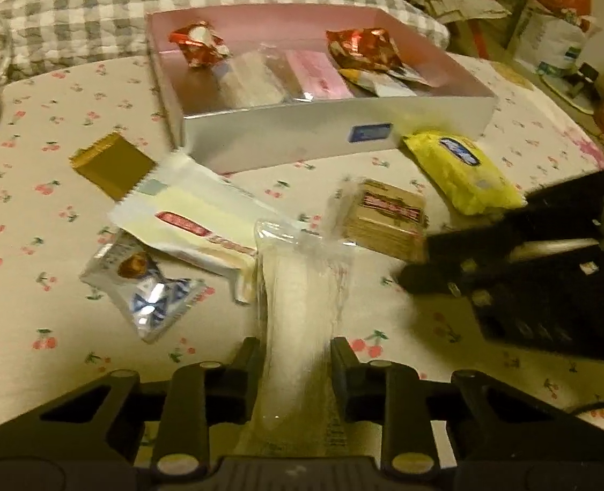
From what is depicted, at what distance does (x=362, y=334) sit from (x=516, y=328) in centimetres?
8.0

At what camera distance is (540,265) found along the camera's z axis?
0.412ft

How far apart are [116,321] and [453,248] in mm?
172

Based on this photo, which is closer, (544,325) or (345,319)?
(544,325)

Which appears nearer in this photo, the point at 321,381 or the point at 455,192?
the point at 321,381

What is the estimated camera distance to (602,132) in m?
1.201

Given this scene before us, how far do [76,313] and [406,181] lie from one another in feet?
0.728

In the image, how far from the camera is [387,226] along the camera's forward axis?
0.210 metres

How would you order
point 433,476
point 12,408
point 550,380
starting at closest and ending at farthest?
point 433,476
point 12,408
point 550,380

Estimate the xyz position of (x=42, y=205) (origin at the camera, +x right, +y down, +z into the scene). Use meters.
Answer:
(-0.166, -0.026, 0.216)

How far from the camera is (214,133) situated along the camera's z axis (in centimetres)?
22.0

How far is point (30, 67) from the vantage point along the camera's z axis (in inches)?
11.74

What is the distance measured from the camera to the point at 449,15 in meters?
1.099

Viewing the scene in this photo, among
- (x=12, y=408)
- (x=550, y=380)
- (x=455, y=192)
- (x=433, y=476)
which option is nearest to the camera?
(x=433, y=476)

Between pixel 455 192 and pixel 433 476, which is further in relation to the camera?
pixel 455 192

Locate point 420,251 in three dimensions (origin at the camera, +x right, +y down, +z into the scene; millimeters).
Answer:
(66, 3, 217)

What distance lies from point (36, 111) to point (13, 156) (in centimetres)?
6.0

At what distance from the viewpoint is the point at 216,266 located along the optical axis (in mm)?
195

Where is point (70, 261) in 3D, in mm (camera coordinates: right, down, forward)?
(-129, 8, 195)

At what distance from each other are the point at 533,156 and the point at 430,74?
0.425ft

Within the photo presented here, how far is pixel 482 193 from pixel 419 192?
0.044m

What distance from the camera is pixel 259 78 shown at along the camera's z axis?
0.928 ft

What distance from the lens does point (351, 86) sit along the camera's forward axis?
0.343 meters
